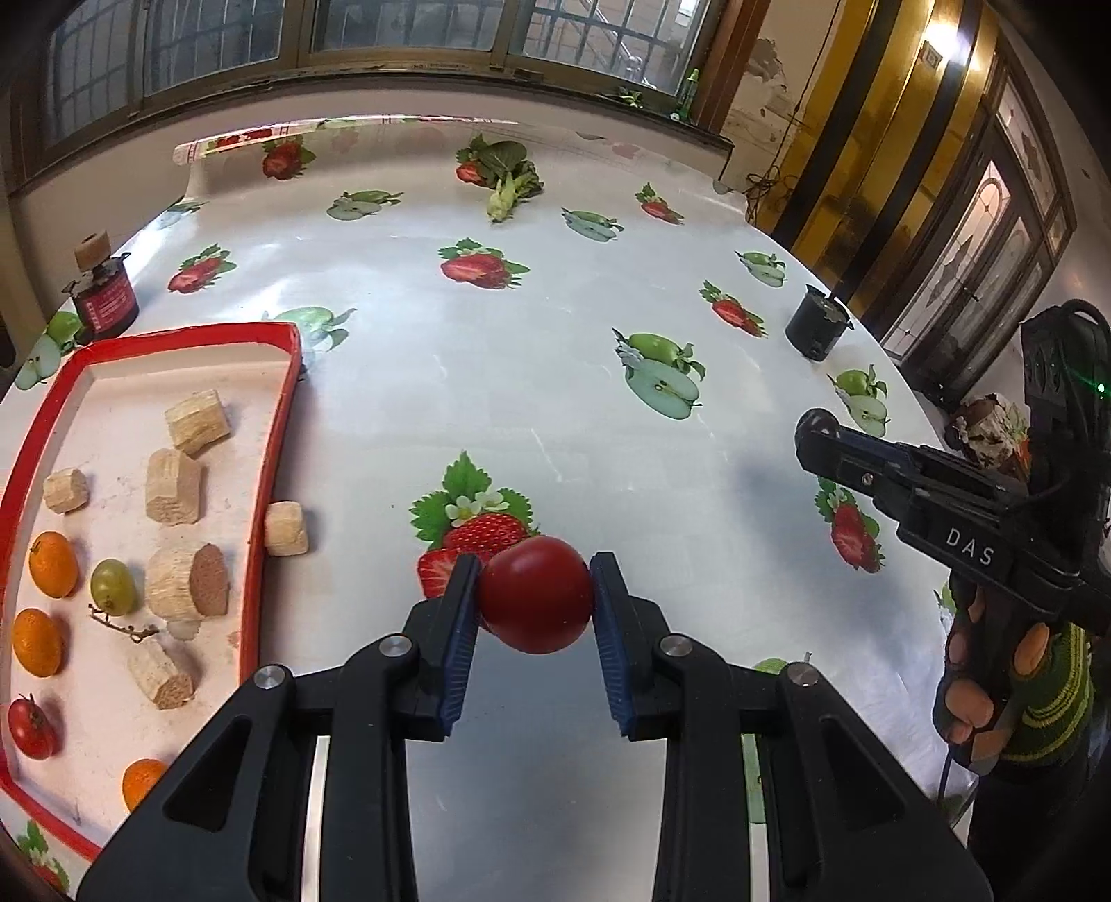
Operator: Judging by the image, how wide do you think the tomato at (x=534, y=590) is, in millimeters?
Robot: 31
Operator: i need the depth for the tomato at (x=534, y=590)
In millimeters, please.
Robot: 103
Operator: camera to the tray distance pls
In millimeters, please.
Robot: 219
